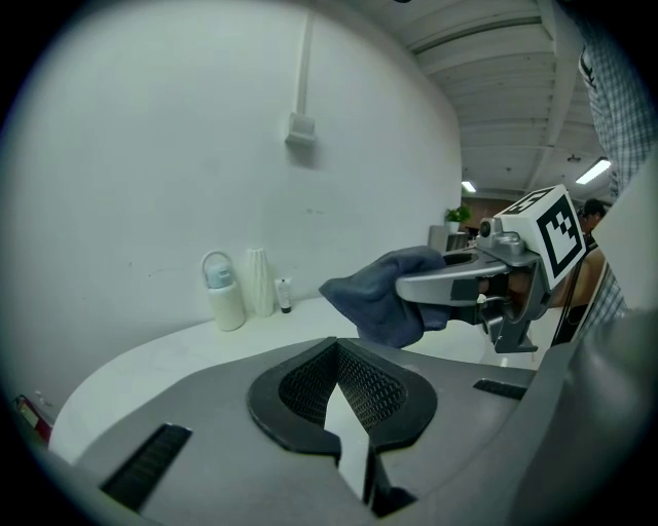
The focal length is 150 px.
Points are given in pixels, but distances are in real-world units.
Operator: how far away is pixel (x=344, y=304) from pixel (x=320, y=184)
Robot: 471 mm
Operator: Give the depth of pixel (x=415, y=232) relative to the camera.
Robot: 910 mm
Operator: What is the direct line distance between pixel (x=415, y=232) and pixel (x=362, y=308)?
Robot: 942 mm
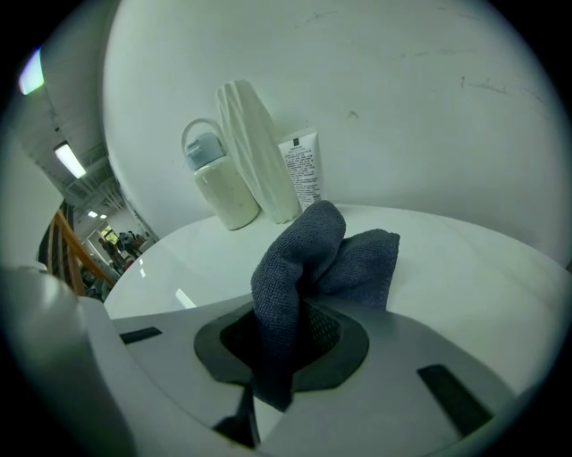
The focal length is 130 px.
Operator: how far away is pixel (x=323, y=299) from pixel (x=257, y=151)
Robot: 165 mm
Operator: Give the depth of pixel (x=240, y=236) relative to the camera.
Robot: 236 mm
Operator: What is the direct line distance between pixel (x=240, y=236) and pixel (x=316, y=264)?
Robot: 177 mm
